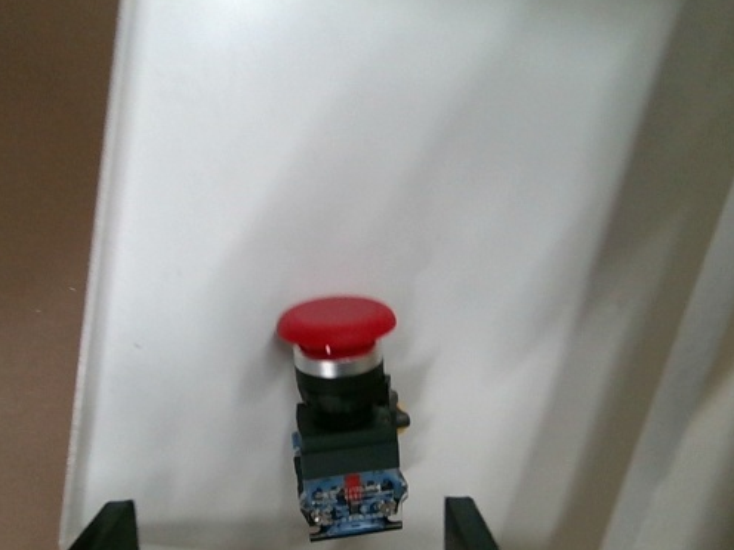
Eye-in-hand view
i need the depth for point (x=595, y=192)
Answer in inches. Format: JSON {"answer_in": 8.8}
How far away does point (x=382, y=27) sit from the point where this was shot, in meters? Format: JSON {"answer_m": 0.201}
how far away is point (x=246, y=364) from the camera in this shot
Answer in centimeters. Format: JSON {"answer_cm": 21.2}
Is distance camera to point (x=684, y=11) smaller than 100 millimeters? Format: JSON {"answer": false}
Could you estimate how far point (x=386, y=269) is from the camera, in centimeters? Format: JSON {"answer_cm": 21.7}
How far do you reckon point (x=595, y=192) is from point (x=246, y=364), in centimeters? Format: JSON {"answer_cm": 14.7}
